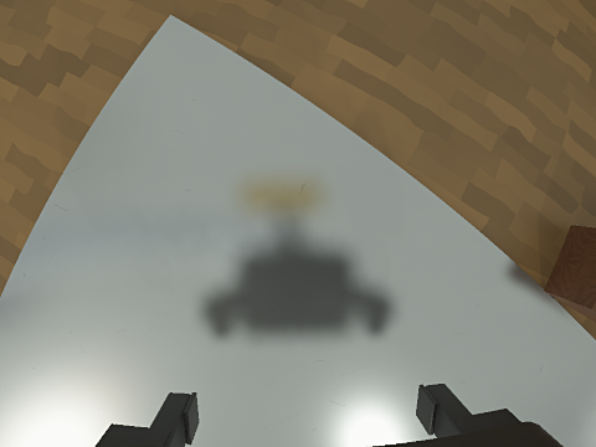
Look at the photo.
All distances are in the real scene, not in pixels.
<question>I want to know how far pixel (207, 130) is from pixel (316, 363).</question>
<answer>That's roughly 110 mm.</answer>
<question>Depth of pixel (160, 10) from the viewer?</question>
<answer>160 mm, roughly.</answer>
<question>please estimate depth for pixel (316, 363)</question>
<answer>That's 172 mm.</answer>
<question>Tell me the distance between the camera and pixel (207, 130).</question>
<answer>It's roughly 163 mm from the lens.</answer>
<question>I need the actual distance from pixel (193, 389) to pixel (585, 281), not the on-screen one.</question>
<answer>Around 183 mm, point to point.</answer>
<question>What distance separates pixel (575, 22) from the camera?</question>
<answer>Close to 168 mm.</answer>
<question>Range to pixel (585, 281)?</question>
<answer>147 mm from the camera.</answer>
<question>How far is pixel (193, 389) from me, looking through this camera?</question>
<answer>Estimated at 170 mm.</answer>
